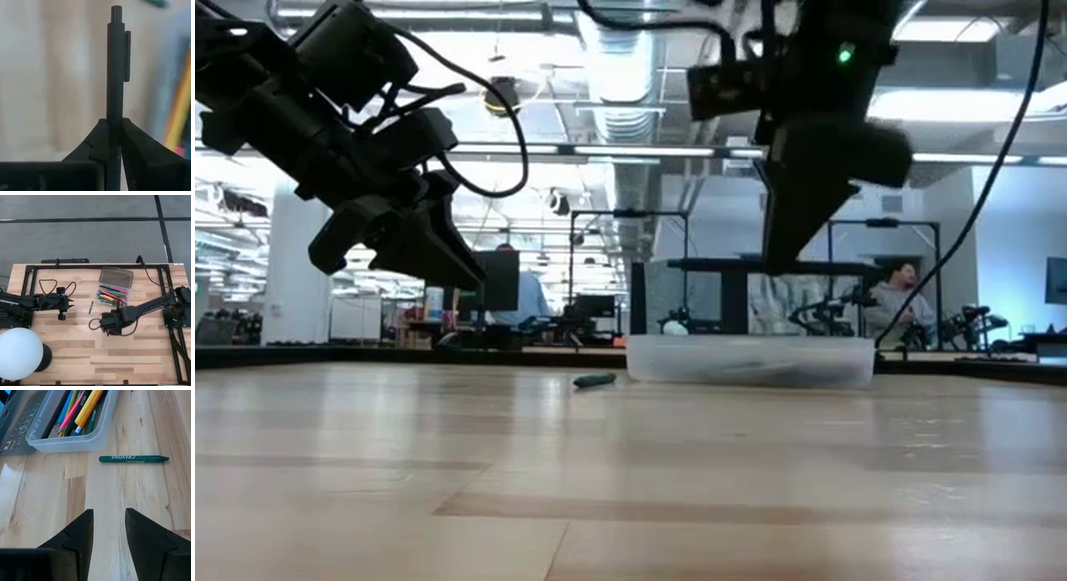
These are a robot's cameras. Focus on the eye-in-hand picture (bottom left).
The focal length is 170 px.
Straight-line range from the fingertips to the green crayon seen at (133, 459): 124 millimetres.
